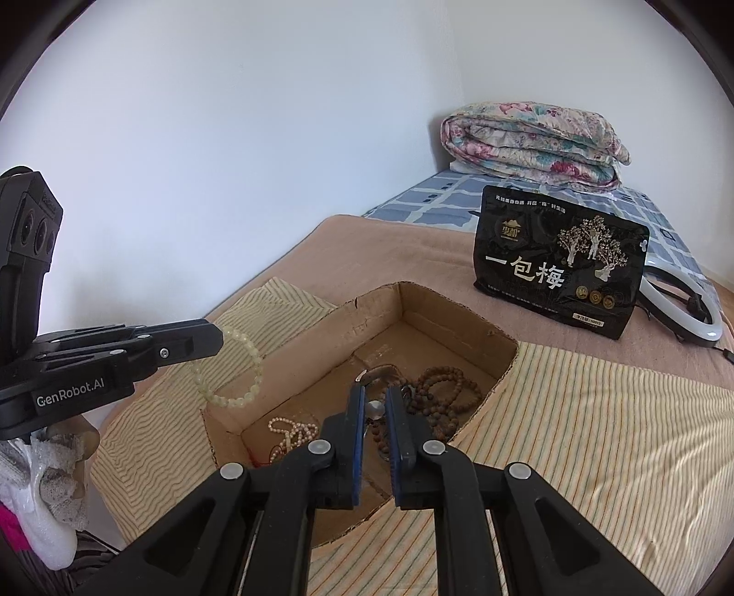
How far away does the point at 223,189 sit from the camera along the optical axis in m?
0.42

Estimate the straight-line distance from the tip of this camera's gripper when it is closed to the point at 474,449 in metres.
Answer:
0.15

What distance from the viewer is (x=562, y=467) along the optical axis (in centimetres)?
18.0

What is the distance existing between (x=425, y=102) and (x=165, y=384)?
1.17 meters

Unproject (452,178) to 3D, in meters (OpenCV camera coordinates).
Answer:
(0.314, -0.534, 0.946)

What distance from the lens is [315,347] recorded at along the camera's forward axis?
0.29 m

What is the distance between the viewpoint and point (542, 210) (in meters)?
0.28

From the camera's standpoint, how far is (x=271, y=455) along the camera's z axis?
0.24m

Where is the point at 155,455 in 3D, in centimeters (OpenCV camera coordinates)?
(-26.8, 17.1, 24.7)

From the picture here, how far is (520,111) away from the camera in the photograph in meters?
0.68

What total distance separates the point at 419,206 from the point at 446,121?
46.6 cm

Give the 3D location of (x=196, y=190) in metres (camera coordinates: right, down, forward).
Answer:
(-0.296, -0.219, 0.379)

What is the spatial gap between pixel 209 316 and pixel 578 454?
55.8 cm

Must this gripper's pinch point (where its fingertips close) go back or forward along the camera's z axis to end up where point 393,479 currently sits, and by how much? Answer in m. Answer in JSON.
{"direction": "back", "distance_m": 0.055}

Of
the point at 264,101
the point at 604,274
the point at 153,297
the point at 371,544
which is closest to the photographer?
the point at 371,544

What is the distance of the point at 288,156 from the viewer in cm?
50.6

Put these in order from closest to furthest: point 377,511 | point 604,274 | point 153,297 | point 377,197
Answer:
point 377,511, point 604,274, point 153,297, point 377,197

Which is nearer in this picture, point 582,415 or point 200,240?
point 582,415

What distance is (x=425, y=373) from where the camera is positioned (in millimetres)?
279

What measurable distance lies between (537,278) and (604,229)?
115 mm

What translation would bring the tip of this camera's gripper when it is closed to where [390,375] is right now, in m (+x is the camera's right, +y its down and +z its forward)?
(0.020, 0.021, 0.151)

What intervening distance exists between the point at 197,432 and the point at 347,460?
29.6 cm

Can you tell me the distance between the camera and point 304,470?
68 millimetres

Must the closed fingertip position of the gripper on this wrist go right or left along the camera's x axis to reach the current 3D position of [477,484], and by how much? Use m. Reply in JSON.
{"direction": "right", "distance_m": 0.027}

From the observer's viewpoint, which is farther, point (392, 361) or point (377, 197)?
point (377, 197)

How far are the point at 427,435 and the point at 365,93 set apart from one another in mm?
841

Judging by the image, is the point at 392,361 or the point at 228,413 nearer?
the point at 228,413
